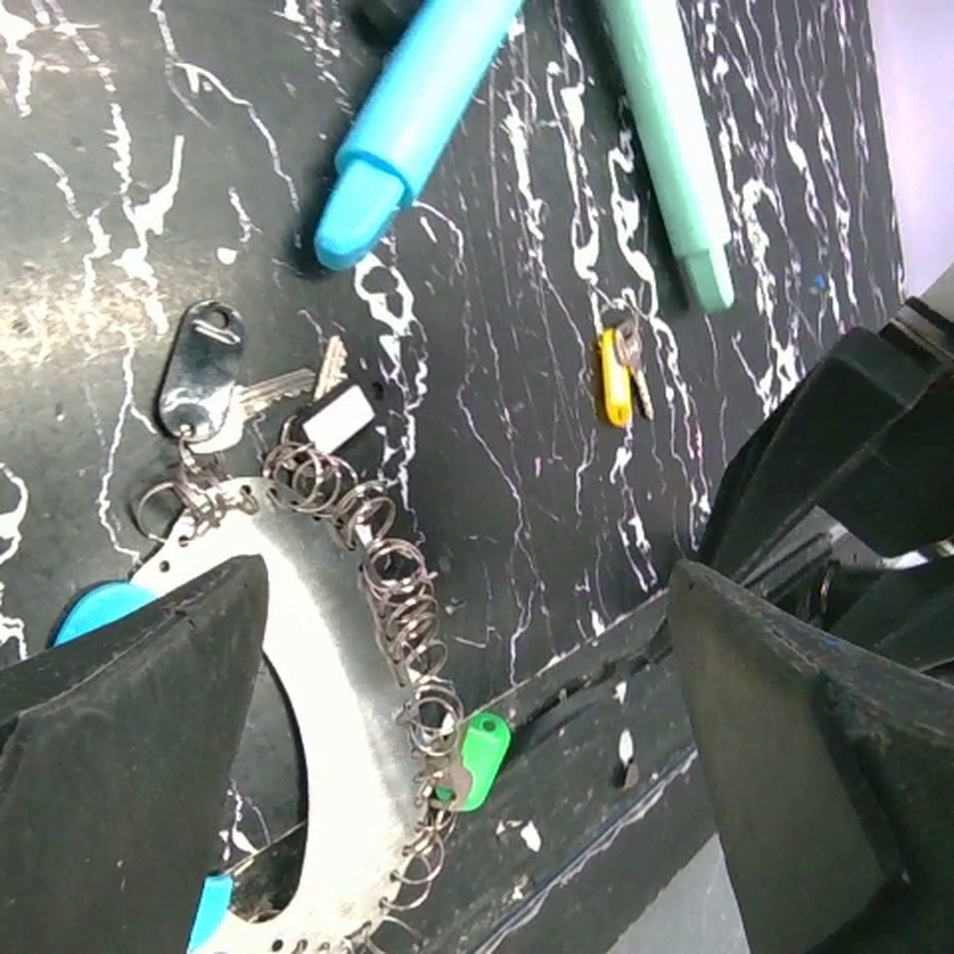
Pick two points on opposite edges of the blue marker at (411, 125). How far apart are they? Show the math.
True size ≈ 3.1 cm
Opposite edges: (368, 102), (444, 144)
Size in pixels = √((444 - 368)² + (144 - 102)²) = 87 px
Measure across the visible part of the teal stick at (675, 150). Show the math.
True size ≈ 3.1 cm
Opposite edges: (648, 158), (708, 142)
Size in pixels = √((708 - 648)² + (158 - 142)²) = 62 px
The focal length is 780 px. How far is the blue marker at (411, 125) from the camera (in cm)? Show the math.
Distance from the camera = focal length · true size / size in pixels = 780 · 3.1 / 87 = 27.8 cm
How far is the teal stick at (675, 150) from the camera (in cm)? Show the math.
Distance from the camera = focal length · true size / size in pixels = 780 · 3.1 / 62 = 39.0 cm
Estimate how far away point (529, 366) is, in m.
0.356
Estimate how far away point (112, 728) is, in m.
0.086
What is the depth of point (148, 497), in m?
0.240
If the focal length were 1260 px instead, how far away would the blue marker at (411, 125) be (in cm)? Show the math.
Distance from the camera = focal length · true size / size in pixels = 1260 · 3.1 / 87 = 44.9 cm
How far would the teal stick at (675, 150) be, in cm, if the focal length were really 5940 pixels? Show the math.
Distance from the camera = focal length · true size / size in pixels = 5940 · 3.1 / 62 = 297.0 cm
